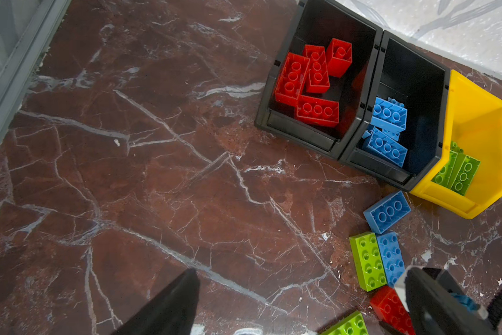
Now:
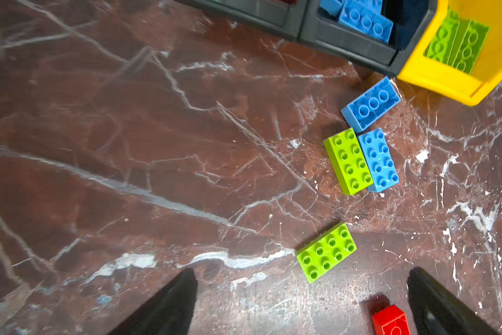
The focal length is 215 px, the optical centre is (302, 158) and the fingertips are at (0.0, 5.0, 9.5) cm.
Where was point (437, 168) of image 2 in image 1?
[439, 267]
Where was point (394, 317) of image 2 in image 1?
out of view
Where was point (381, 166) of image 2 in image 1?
[393, 266]
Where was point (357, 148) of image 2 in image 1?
[377, 250]
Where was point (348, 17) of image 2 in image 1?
[374, 142]
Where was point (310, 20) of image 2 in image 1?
[349, 150]
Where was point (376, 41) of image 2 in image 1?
[395, 167]
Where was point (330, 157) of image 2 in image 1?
[353, 253]
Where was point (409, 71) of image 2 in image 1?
[420, 190]
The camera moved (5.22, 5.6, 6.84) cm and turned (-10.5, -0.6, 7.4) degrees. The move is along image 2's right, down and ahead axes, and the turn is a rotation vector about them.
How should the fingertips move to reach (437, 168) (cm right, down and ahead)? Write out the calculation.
Same point in image 1: (439, 267)
Lens distortion: small, but non-square pixels can throw off triangulation
Depth ≈ 28.9 cm
Right of the camera ≈ 18.3 cm
Down from the camera ≈ 1.2 cm
From the fingertips = (right, down, depth) − fingertips = (18.3, 1.2, 28.9) − (0.0, 5.0, 9.5) = (18.3, -3.8, 19.4) cm
If I closed now, would that point be between the fingertips? no
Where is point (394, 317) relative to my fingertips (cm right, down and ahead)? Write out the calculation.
Same point in image 1: out of view, so can't triangulate
Depth ≈ 23.3 cm
Right of the camera ≈ 10.1 cm
Down from the camera ≈ 16.1 cm
From the fingertips = (right, down, depth) − fingertips = (10.1, 16.1, 23.3) − (0.0, 5.0, 9.5) = (10.1, 11.1, 13.8) cm
If I closed now, would that point be between the fingertips? no
